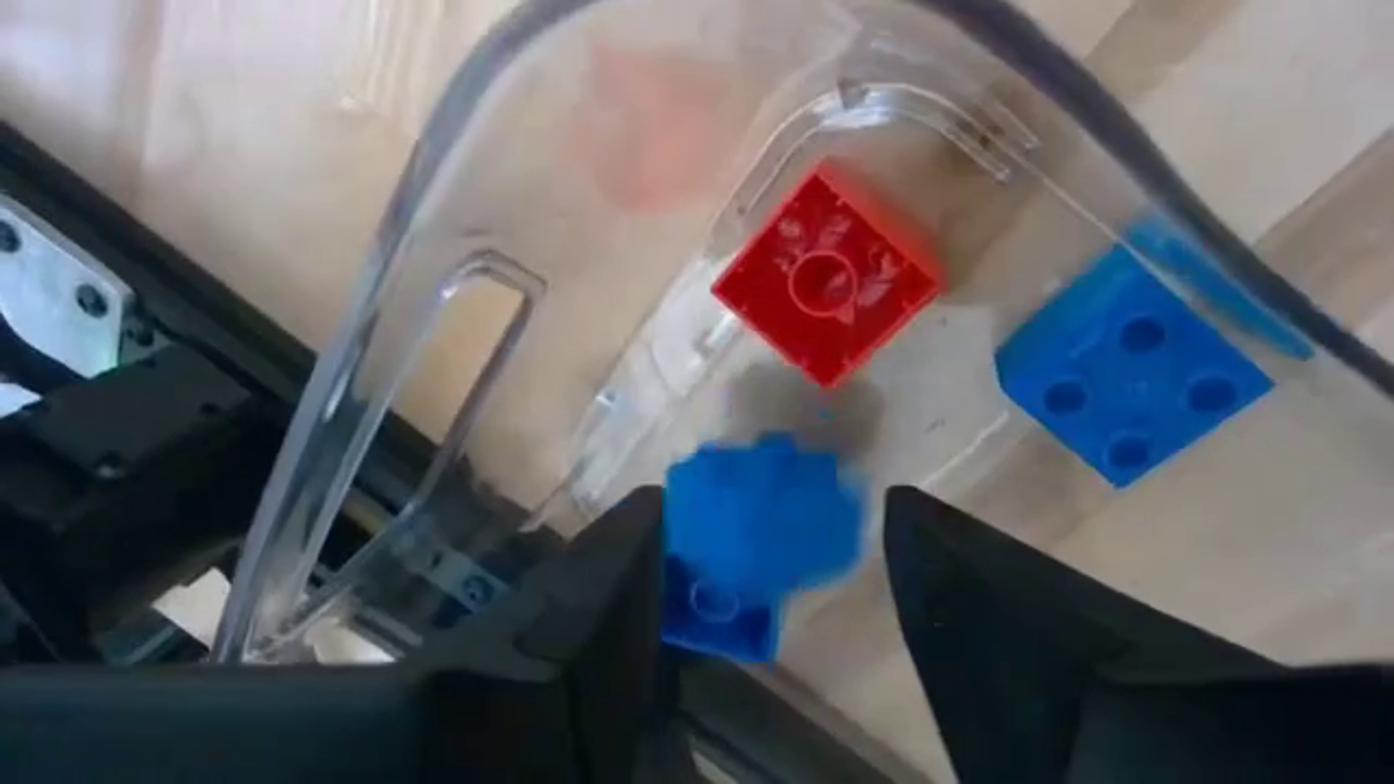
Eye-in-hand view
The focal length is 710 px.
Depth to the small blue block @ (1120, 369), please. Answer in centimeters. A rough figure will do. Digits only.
12

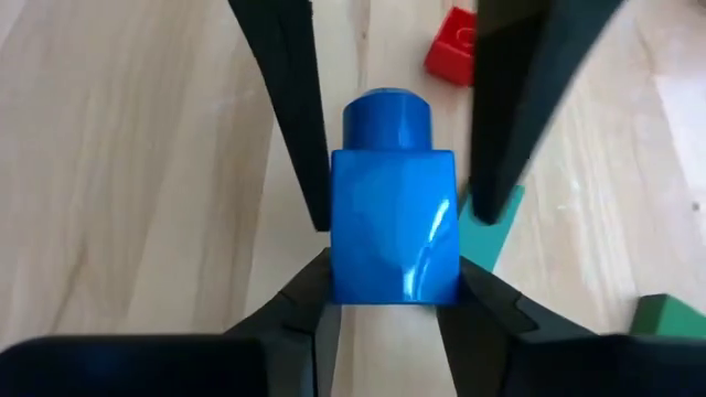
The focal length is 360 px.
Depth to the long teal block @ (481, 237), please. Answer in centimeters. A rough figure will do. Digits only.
16

